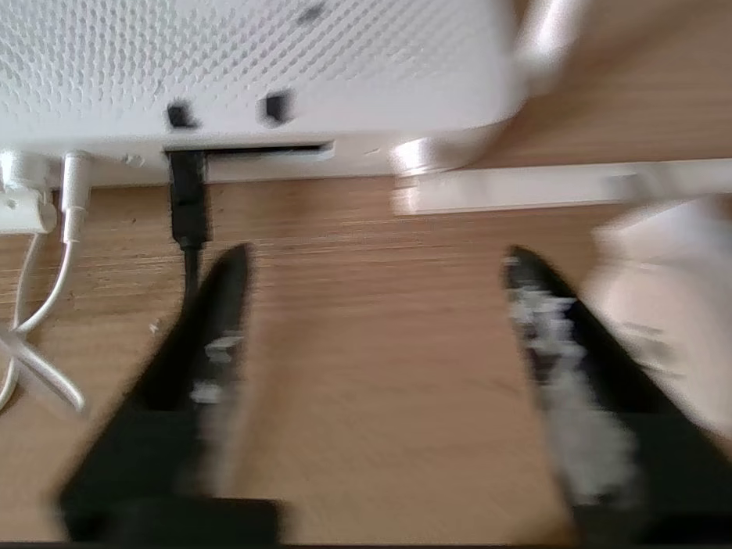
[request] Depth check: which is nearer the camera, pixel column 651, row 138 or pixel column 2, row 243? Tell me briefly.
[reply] Pixel column 2, row 243, by the look of it.
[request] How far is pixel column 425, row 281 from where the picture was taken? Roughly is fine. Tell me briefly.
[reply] Close to 0.19 m.
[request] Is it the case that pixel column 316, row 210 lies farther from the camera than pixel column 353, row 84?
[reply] yes
